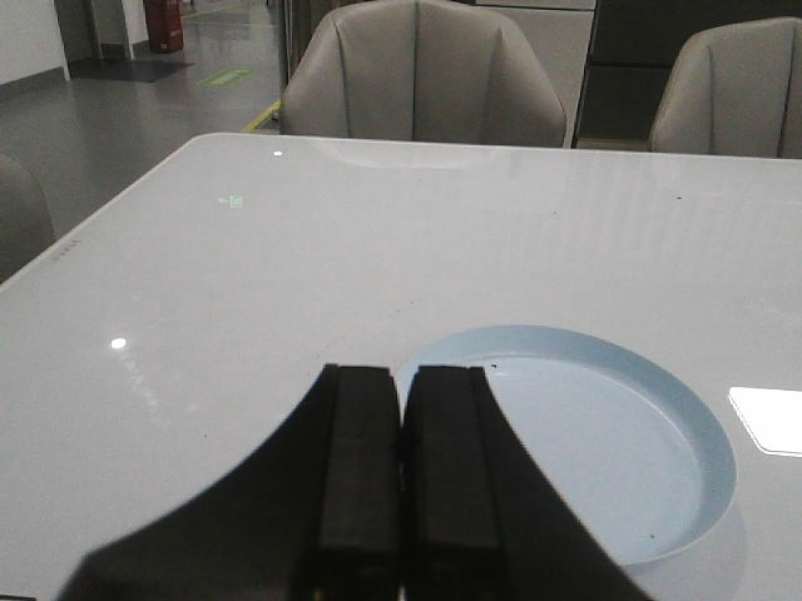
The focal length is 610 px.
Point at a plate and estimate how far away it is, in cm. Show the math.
Position in the image: (602, 440)
Endpoints: (468, 331), (716, 524)
Apparent size = √((716 − 468)² + (524 − 331)²) = 314 px
True size ≈ 19.0 cm
Depth = focal length × true size ÷ apparent size = 610 × 19.0 ÷ 314 = 36.9 cm
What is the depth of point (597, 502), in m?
0.313
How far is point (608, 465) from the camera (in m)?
0.336
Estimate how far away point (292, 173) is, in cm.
75.2
